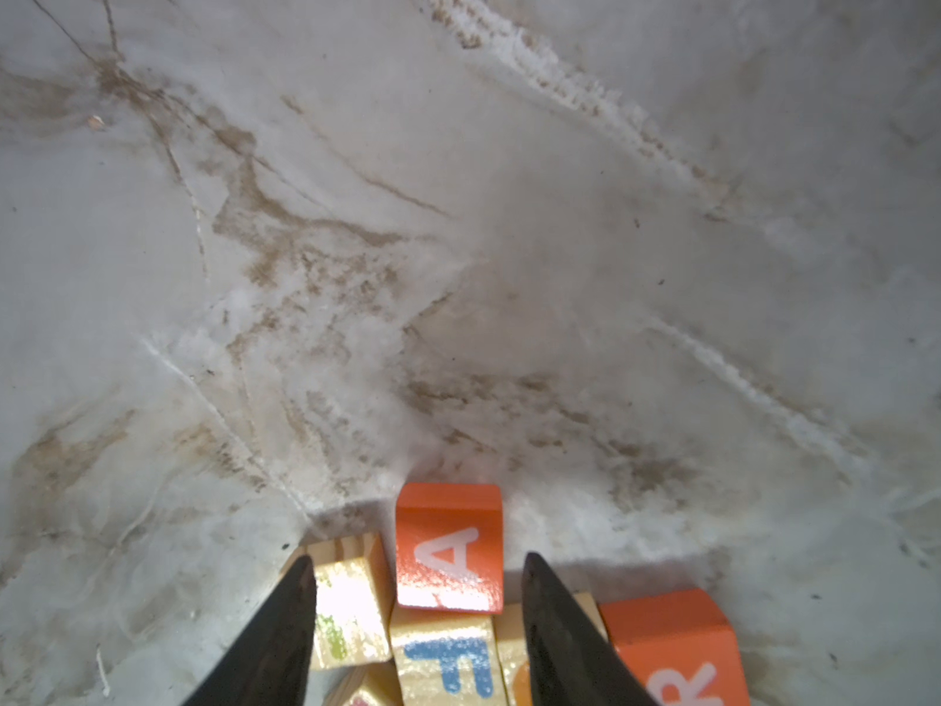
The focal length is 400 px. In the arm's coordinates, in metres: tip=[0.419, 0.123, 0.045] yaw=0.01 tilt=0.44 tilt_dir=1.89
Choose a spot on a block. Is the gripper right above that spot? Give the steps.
Block: at (449, 518)
Where the gripper would land: (429, 544)
Offset right in the image ≈ 0.006 m
Offset up in the image ≈ 0.007 m
Image right, in the arm's axes = (cos(yaw), sin(yaw)) = (cos(0.01), sin(0.01)) = (1.000, 0.010)
Image up, in the arm's axes = (-sin(yaw), cos(yaw)) = (-0.010, 1.000)
Move = offset right × image right + offset up × image up = 0.006 × (1.000, 0.010) + 0.007 × (-0.010, 1.000) = (0.006, 0.007) m
Goal = tip + move = (0.419, 0.123) + (0.006, 0.007) = (0.425, 0.130) m
Length of the move = √(0.006² + 0.007²) = 0.009 m
Lined up (within 0.02 m)? 0.009 < 0.02, so yes
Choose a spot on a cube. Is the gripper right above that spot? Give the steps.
Cube: at (445, 653)
Where the gripper would land: (429, 544)
Offset right in the image ≈ 0.005 m
Offset up in the image ≈ -0.030 m
Image right, in the arm's axes = (cos(yaw), sin(yaw)) = (cos(0.01), sin(0.01)) = (1.000, 0.010)
Image up, in the arm's axes = (-sin(yaw), cos(yaw)) = (-0.010, 1.000)
Move = offset right × image right + offset up × image up = 0.005 × (1.000, 0.010) + (-0.030) × (-0.010, 1.000) = (0.005, -0.030) m
Goal = tip + move = (0.419, 0.123) + (0.005, -0.030) = (0.424, 0.093) m
Length of the move = √(0.005² + (-0.030)²) = 0.030 m
Lined up (within 0.02 m)? 0.030 ≥ 0.02, so no
